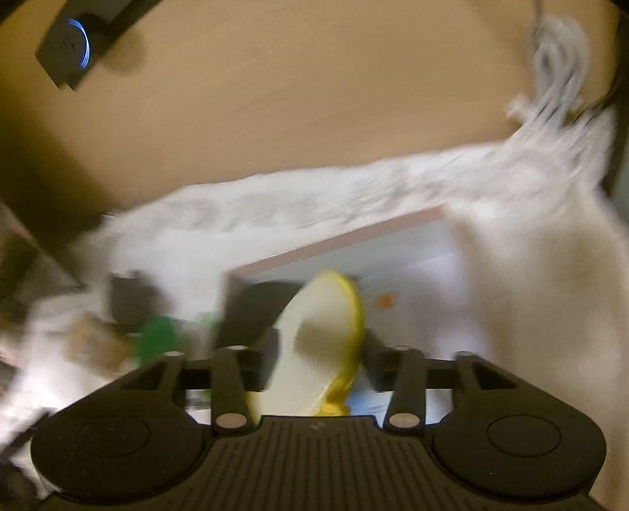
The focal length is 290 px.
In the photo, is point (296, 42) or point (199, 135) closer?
point (296, 42)

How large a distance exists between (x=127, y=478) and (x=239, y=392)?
0.037m

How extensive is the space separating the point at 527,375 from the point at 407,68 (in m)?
0.265

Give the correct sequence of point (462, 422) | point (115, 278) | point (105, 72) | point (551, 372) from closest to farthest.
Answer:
point (462, 422) → point (551, 372) → point (105, 72) → point (115, 278)

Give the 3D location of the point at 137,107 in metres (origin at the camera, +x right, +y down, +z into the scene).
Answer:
(-0.203, -0.173, 0.249)

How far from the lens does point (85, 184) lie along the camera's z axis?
1.174ft

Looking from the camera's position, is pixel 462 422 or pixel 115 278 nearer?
pixel 462 422

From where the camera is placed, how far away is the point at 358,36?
182mm

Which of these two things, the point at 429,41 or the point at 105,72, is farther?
the point at 105,72

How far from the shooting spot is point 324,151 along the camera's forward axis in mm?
283

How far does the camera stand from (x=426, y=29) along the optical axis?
0.165 m

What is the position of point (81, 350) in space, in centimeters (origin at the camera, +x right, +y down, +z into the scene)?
(-28.9, 10.4, 26.1)

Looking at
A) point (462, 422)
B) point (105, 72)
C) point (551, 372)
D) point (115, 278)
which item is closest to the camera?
point (462, 422)

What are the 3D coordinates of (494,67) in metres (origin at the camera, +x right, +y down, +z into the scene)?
(0.144, -0.164, 0.175)

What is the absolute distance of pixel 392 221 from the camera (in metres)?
0.231

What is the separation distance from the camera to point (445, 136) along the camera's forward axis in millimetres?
243

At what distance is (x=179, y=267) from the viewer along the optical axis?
1.131 ft

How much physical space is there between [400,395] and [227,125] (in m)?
0.289

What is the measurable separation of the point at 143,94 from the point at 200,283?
0.233 m

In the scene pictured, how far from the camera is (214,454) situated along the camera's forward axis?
0.045 metres

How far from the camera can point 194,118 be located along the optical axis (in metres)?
0.263

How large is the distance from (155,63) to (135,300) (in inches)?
10.67

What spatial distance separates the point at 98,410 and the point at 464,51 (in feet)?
0.957
